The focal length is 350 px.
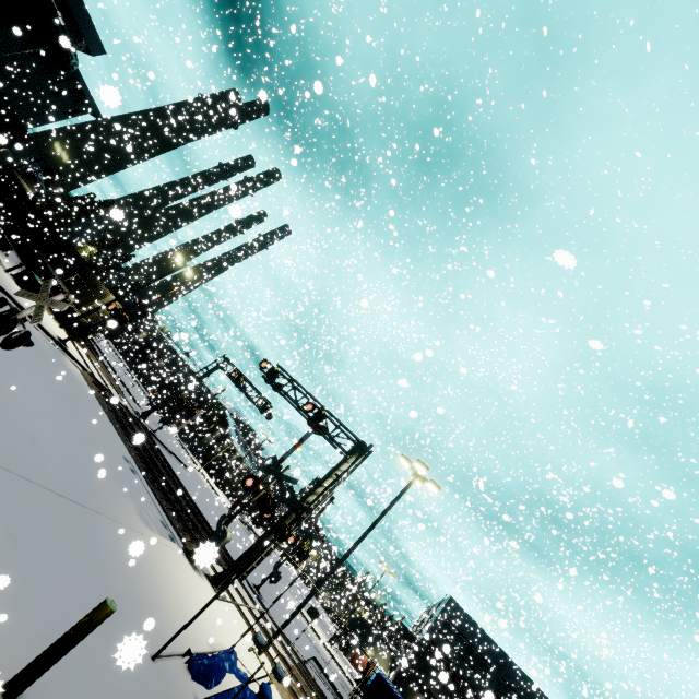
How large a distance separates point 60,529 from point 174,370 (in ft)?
202

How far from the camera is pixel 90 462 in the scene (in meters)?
12.4

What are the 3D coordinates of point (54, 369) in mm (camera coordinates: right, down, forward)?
(-14238, 974, 16844)

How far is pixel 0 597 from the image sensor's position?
4730 mm

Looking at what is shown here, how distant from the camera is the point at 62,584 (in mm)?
6055

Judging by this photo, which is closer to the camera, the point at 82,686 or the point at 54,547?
the point at 82,686

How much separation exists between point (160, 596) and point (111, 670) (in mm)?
3887

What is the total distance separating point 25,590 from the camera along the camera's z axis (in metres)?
5.23

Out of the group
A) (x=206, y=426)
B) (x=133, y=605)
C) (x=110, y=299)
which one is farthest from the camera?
(x=206, y=426)

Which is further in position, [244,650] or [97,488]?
[244,650]

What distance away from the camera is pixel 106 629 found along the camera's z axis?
6277 millimetres

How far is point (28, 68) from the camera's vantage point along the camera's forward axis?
37062 mm

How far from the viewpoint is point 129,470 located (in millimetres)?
16406

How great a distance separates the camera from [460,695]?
39.6 m

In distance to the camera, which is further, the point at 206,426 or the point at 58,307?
the point at 206,426

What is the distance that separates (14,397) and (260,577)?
27281mm

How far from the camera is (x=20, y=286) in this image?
2184cm

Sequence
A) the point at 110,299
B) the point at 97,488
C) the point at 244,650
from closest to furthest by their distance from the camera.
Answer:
the point at 97,488
the point at 244,650
the point at 110,299

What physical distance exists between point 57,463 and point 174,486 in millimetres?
14649

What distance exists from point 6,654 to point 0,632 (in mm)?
286

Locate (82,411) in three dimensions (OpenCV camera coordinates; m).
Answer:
(-12.40, 2.87, 16.23)

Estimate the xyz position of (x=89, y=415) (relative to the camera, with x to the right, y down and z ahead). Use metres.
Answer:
(-12.47, 3.16, 16.73)

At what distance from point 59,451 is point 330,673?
27046 mm
